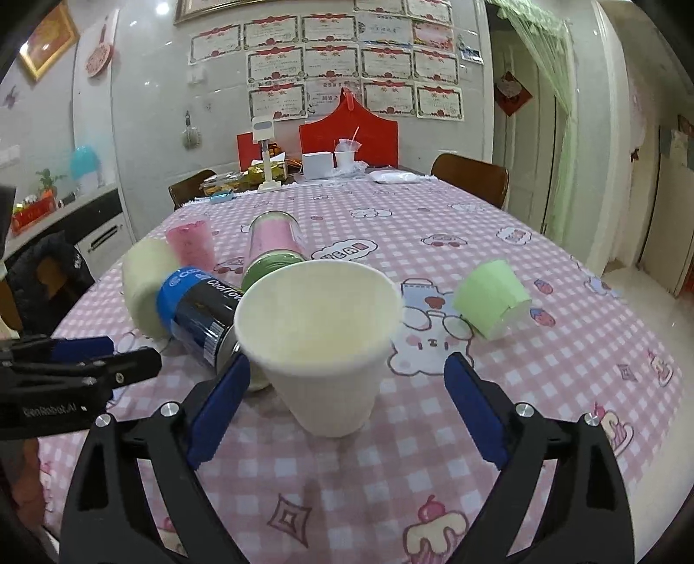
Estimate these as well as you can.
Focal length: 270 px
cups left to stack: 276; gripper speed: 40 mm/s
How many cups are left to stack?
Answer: 276 cups
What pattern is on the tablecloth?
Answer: It has a checked pattern with cartoon drawings on it.
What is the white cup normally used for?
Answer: Holding drinks
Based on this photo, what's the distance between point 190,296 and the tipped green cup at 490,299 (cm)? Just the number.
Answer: 21.9
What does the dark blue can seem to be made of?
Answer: Metal
